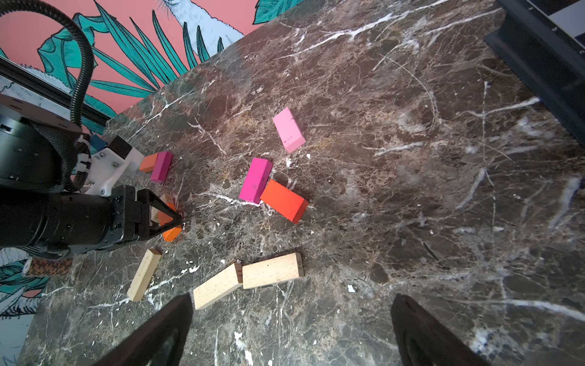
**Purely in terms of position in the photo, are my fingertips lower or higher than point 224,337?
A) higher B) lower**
A)

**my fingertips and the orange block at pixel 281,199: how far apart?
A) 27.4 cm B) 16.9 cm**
B)

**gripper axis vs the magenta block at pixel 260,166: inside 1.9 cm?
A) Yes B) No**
B)

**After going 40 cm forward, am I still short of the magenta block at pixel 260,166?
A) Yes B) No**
B)

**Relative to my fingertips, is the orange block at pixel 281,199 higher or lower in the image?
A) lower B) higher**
B)

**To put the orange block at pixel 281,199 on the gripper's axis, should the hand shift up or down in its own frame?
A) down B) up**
A)

